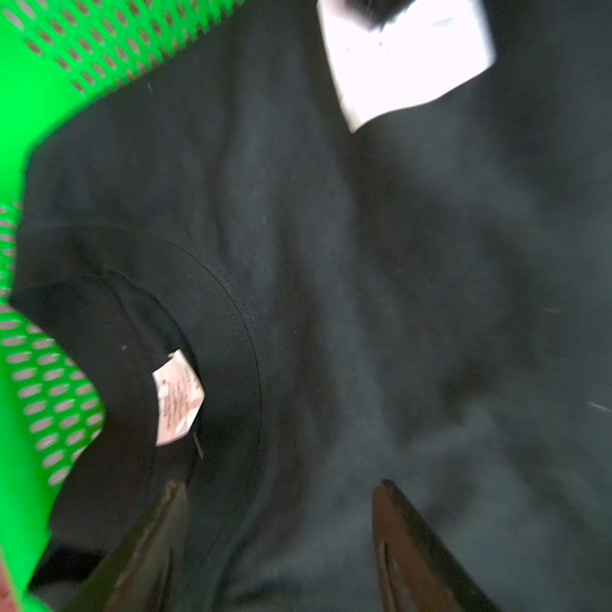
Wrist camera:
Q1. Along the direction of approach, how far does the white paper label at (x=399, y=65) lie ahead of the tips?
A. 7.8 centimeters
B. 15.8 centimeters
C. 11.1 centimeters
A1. A

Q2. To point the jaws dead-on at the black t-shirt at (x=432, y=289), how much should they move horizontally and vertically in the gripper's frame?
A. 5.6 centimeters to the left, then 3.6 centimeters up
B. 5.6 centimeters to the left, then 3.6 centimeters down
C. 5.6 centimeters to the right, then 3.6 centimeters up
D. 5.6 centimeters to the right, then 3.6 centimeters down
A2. C

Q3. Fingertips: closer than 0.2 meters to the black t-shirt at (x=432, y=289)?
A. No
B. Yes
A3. B

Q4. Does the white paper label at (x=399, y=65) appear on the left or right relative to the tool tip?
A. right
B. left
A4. A

